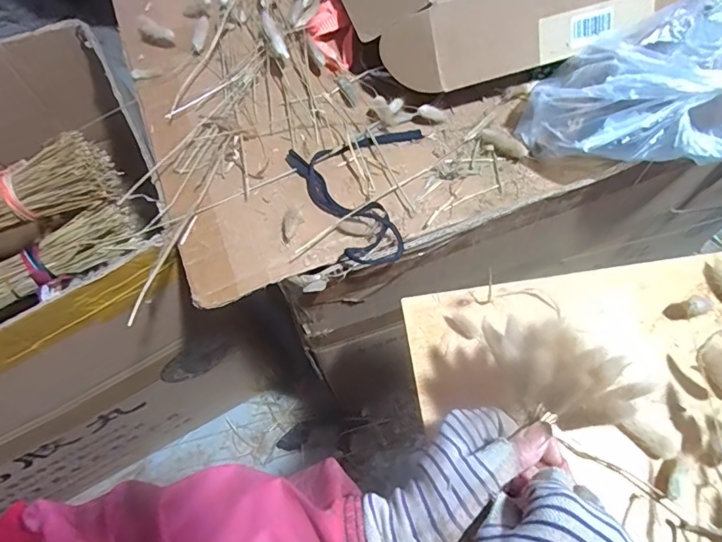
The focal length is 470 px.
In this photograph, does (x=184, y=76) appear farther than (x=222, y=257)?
Yes

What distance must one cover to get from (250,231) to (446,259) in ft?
0.65

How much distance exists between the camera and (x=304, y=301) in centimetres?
46.3

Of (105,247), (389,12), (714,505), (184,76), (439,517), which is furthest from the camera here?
(105,247)

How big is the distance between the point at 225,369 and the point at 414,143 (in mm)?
473

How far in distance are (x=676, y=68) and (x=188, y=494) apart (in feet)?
1.62

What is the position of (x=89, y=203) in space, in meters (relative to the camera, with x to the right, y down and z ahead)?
(-0.360, -0.089, 0.627)

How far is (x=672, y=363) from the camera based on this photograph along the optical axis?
1.291 ft

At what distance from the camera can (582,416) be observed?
10.99 inches

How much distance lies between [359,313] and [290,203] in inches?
6.04

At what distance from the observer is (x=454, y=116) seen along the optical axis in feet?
1.69

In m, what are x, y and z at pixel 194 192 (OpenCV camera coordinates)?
(-0.164, -0.077, 0.465)

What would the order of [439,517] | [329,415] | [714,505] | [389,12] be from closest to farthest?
[439,517], [714,505], [389,12], [329,415]

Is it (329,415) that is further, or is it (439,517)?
(329,415)

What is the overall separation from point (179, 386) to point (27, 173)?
0.35 metres

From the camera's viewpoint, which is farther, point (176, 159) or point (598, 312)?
point (176, 159)

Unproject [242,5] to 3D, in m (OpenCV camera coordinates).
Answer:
(-0.137, -0.307, 0.547)

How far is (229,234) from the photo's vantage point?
446mm

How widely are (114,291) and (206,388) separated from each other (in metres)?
0.36

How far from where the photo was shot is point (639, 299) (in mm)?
418

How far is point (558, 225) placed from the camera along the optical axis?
1.736 feet

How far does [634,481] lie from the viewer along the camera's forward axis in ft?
1.17

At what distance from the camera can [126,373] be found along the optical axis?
59.5 centimetres
